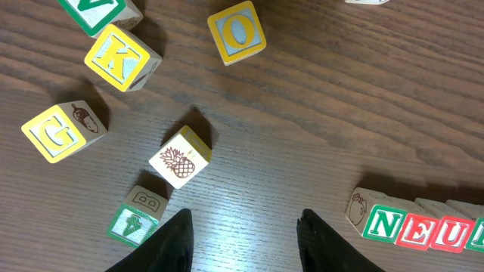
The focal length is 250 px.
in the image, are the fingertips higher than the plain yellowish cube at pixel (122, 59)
No.
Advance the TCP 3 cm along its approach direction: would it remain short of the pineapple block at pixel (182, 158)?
Yes.
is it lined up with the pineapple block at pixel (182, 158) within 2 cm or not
No.
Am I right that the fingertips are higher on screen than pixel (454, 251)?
Yes.
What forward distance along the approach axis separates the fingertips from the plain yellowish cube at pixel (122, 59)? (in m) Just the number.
0.084
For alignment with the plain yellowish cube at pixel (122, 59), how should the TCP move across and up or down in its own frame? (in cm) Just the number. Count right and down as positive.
-7.4, -4.9
